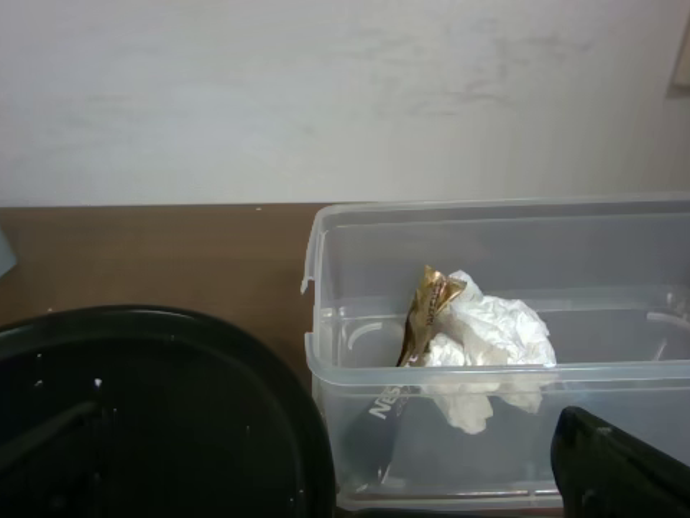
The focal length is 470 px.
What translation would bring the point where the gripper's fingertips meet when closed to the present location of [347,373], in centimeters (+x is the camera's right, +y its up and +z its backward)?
(0.4, -1.4, -10.3)

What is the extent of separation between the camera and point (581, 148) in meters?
0.587

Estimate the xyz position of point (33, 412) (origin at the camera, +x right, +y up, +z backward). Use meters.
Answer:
(-0.216, -0.106, -0.314)

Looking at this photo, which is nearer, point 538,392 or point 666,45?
point 538,392

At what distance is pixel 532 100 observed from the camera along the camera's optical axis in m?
0.560

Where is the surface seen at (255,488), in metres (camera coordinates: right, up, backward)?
(-0.051, -0.130, -0.262)

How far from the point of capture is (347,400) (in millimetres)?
205

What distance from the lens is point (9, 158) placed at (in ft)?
2.018

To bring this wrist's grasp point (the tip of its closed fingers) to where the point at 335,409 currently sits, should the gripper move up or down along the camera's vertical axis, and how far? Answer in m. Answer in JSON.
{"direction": "down", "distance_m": 0.034}

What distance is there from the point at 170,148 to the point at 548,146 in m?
0.483

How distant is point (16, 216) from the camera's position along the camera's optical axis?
622 mm

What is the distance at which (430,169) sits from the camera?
0.607 m

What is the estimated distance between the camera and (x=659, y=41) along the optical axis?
20.63 inches

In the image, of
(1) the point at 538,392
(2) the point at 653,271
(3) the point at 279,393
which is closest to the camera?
(1) the point at 538,392

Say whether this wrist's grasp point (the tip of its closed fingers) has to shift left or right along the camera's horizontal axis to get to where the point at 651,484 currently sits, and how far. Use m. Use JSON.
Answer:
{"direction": "right", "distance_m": 0.048}

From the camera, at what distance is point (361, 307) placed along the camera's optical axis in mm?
396

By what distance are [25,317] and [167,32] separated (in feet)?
1.152

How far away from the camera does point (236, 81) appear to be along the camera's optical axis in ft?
1.835

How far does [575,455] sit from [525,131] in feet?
1.825

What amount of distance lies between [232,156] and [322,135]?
0.401ft

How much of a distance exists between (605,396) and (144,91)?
0.579m

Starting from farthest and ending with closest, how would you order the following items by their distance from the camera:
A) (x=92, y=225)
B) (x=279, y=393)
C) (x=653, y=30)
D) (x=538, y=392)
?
(x=92, y=225)
(x=653, y=30)
(x=279, y=393)
(x=538, y=392)

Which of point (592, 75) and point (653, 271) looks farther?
point (592, 75)

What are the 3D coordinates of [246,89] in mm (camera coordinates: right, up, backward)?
(-121, 206, -564)

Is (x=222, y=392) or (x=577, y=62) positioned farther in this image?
(x=577, y=62)

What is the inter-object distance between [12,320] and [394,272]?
0.349m

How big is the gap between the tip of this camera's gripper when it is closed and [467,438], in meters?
0.157
